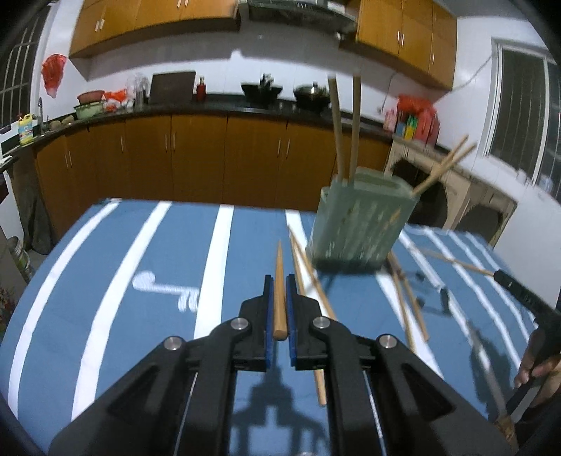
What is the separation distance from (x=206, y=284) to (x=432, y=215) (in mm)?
1488

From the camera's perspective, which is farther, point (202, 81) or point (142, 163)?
point (202, 81)

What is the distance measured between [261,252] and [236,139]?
3.778 feet

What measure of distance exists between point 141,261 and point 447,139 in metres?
2.35

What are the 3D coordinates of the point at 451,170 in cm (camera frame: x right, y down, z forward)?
(86.3, -29.3, 80.0)

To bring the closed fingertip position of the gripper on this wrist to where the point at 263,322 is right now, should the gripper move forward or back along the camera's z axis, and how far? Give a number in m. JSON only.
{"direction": "back", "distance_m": 0.049}

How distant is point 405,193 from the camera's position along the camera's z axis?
249 millimetres

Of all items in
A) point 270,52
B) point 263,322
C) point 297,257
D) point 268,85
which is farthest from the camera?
point 270,52

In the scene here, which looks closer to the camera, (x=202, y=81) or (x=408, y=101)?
(x=202, y=81)

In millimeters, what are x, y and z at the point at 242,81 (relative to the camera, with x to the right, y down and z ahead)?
(-318, -1249, 1494)

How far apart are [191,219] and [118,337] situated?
24.6cm

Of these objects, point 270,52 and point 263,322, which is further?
point 270,52

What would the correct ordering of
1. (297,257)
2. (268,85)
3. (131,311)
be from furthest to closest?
(268,85) > (297,257) > (131,311)

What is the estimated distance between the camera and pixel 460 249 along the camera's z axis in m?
0.45

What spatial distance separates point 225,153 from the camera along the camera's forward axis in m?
1.32

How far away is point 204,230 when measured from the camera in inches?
13.78

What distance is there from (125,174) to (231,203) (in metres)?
0.88

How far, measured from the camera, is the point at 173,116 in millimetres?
1119

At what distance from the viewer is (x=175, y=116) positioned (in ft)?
3.68

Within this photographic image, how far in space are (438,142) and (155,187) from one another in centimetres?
257.4

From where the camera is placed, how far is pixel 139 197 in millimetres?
1414

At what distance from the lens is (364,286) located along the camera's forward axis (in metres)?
0.30

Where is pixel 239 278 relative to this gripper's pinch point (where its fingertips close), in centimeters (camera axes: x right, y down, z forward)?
(-5.4, 3.1, 14.8)

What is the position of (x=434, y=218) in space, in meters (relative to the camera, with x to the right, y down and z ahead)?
(1.084, -0.071, 1.224)

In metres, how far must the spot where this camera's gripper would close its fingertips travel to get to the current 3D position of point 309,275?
0.18

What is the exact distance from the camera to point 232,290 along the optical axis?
0.849 ft

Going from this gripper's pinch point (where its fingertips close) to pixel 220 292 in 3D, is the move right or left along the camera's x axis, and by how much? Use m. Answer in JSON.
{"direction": "left", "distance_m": 0.074}
